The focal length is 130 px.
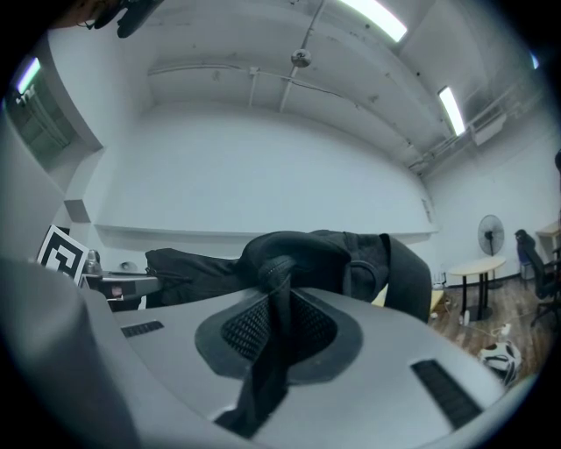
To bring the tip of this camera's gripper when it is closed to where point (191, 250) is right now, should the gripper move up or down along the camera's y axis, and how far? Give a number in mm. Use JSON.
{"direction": "down", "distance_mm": 144}

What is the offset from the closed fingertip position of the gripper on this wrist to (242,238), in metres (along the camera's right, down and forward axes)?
(-0.286, 0.070, 0.841)

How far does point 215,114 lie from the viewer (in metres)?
1.086

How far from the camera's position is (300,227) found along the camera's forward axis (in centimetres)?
96.3

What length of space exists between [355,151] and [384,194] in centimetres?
71.8

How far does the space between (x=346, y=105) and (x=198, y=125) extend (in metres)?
1.822

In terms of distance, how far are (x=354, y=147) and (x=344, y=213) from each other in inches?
47.61

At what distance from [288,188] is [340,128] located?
1.571m

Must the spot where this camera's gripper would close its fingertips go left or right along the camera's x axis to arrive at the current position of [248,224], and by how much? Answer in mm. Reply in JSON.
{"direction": "left", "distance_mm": 215}

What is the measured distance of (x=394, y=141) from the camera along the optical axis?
1765 mm

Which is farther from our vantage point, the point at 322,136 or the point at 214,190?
the point at 322,136

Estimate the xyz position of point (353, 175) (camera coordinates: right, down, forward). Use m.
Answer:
(0.834, -0.541, 1.381)

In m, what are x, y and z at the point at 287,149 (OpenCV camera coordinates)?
(0.049, -0.709, 1.190)

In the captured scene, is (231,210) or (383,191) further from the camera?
(383,191)

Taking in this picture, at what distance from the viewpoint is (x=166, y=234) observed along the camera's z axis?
76.4cm

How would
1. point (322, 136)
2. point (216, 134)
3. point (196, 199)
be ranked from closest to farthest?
1. point (196, 199)
2. point (216, 134)
3. point (322, 136)

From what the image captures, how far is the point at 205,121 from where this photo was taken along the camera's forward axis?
1.023m

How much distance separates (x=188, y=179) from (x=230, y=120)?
2.653 feet

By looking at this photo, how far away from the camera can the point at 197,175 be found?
846 mm

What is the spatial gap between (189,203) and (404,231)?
2375 millimetres

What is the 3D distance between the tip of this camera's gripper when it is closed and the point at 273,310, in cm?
2.1

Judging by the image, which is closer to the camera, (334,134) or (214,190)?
(214,190)

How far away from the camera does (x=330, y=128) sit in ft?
5.270

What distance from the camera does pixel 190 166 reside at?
0.849 meters

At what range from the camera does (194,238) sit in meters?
0.841

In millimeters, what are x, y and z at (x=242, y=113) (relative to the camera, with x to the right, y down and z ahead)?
(-442, -1215, 1197)

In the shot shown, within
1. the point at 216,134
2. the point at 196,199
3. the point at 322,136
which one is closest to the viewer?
the point at 196,199
